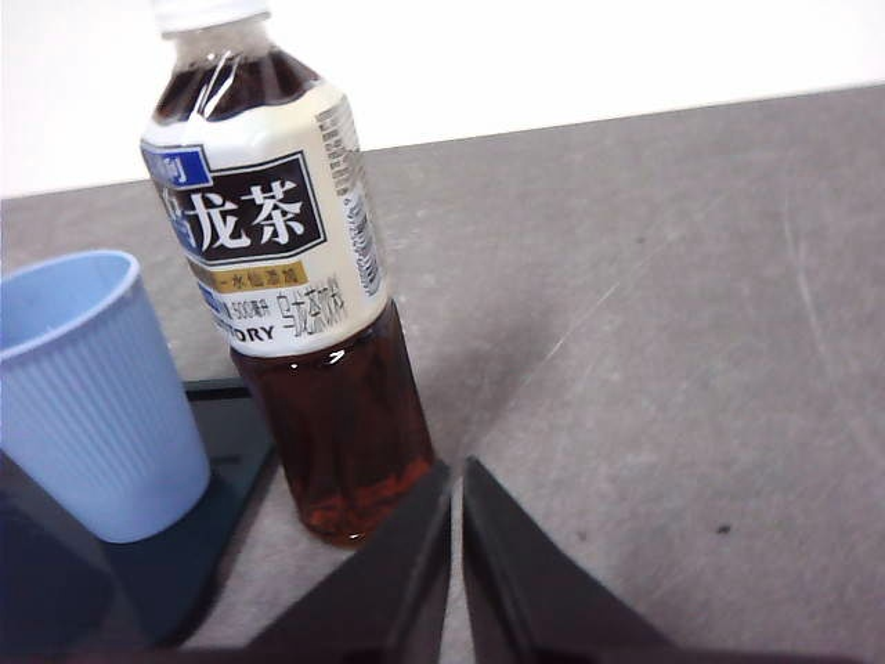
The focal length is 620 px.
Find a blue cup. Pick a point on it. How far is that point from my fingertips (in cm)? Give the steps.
Where the fingertips would meet: at (458, 479), depth ≈ 12.3 cm
Blue cup: at (97, 422), depth ≈ 24.3 cm
Forward = object depth - fingertip depth = 24.3 - 12.3 = 12.0 cm
Right of the fingertips ≈ -13.9 cm
Down from the fingertips ≈ 0.6 cm
Distance = sqrt(forward^2 + right^2 + down^2) = sqrt(12.0^2 + (-13.9)^2 + 0.6^2) = 18.4 cm
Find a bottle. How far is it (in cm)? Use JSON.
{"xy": [250, 148], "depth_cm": 16.7}
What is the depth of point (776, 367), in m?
0.309
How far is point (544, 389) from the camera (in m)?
0.324
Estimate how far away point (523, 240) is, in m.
0.467
